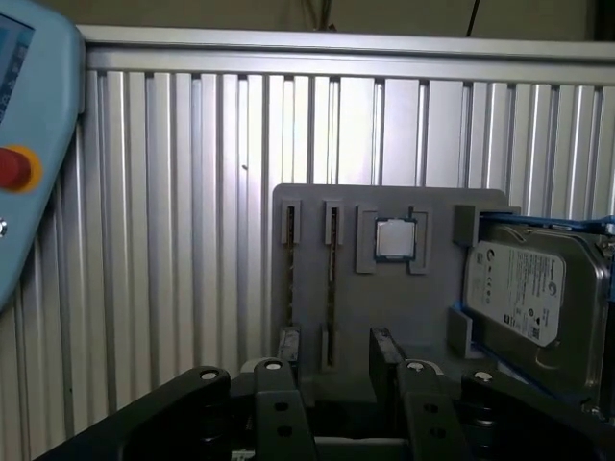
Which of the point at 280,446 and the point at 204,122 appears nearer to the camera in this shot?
the point at 280,446

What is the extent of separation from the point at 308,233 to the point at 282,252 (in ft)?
0.09

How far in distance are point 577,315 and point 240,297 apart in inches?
9.83

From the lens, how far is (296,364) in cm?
12.4

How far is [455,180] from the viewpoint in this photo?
339 mm

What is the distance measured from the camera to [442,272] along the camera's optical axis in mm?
339

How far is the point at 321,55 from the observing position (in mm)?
328

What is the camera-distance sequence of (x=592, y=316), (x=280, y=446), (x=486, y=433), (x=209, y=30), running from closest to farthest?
1. (x=280, y=446)
2. (x=486, y=433)
3. (x=592, y=316)
4. (x=209, y=30)

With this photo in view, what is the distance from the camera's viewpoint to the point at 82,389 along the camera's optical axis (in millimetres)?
345

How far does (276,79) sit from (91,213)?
199mm

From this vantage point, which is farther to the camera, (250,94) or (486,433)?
(250,94)

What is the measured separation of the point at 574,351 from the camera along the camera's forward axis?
210 millimetres

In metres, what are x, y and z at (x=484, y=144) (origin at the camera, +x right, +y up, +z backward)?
(0.158, 0.081, -0.337)

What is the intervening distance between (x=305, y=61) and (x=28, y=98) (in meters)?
0.22

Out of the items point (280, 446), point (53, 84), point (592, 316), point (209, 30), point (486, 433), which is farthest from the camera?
point (209, 30)

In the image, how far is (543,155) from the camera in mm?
341

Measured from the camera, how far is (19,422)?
347mm

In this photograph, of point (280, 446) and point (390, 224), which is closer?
point (280, 446)

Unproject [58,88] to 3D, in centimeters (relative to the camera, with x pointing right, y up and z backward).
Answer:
(-19.3, 11.3, -28.9)

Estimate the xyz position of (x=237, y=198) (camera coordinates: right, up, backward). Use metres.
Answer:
(-0.062, 0.032, -0.335)

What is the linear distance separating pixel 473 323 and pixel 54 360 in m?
0.37

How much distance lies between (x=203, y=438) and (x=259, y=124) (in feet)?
0.90

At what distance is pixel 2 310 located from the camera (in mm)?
336
